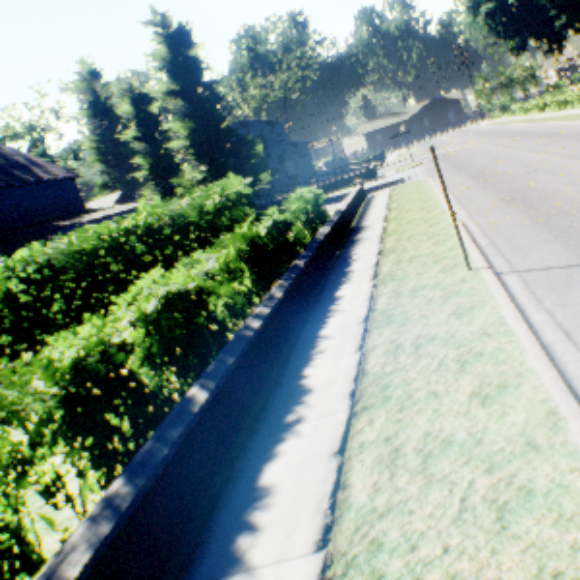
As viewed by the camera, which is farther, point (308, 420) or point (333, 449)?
point (308, 420)

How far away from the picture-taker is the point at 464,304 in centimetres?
864

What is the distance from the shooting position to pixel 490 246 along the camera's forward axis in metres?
11.9

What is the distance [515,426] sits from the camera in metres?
5.10

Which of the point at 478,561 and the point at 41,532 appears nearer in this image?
the point at 478,561

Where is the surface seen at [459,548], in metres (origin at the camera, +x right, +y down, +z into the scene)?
(1.10, 1.62, 4.02)

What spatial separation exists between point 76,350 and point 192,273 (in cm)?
390

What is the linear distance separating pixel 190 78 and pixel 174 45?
2.52 m

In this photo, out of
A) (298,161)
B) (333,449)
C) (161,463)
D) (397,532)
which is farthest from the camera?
(298,161)

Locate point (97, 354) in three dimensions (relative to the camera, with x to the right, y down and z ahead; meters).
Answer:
(-1.79, 0.58, 6.27)

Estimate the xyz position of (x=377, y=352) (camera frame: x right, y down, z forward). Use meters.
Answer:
(1.19, 0.78, 8.07)

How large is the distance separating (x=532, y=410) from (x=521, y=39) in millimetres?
60324

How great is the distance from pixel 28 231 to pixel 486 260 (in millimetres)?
30463

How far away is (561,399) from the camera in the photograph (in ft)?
17.1

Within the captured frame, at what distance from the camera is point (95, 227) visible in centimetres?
1768

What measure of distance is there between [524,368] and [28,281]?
14.1 metres

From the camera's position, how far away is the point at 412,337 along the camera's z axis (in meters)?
8.14

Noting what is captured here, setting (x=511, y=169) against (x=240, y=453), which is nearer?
(x=240, y=453)

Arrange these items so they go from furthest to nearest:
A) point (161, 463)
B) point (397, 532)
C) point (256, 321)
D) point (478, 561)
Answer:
point (256, 321) > point (161, 463) > point (397, 532) > point (478, 561)

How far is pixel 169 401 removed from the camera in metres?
7.73

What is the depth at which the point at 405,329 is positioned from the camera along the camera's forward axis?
8568 mm

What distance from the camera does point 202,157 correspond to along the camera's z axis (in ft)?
147

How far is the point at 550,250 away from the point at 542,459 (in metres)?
6.44
